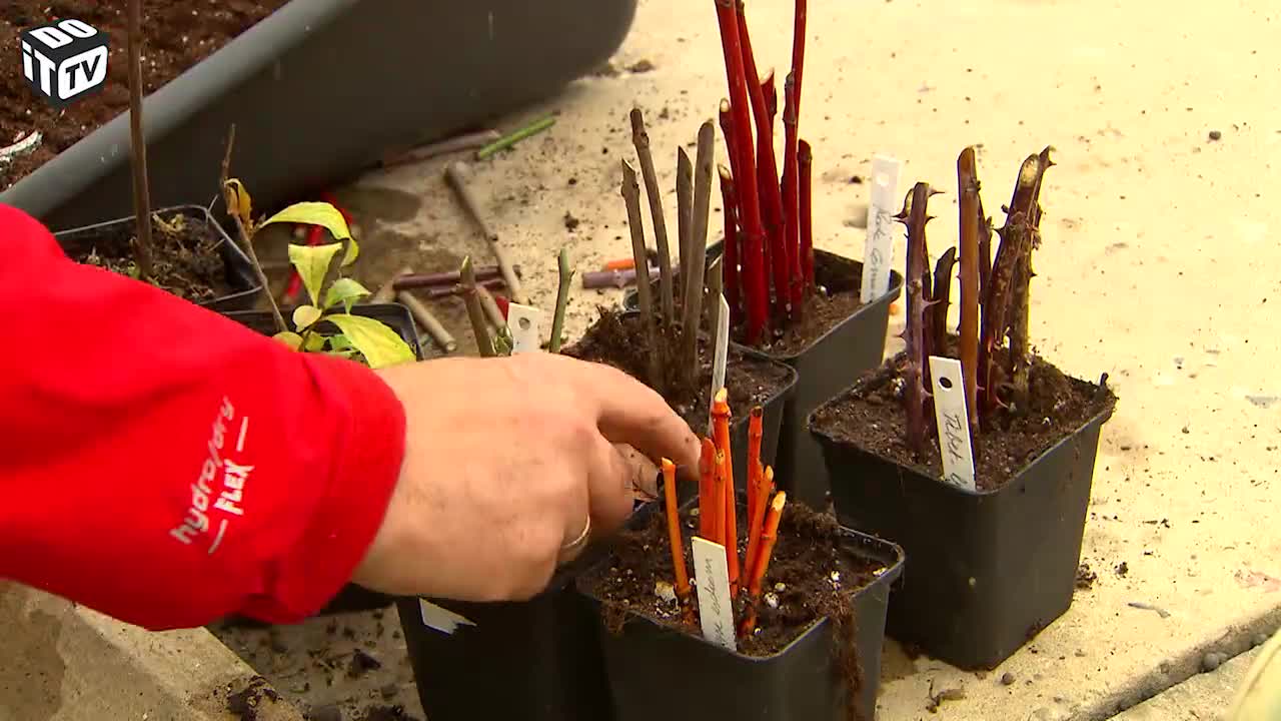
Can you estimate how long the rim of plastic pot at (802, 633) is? Looks like 11.7 cm.
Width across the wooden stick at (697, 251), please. 0.7 cm, roughly.
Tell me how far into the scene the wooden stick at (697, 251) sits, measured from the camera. The camera is 84.4 cm from the wooden stick at (697, 251).
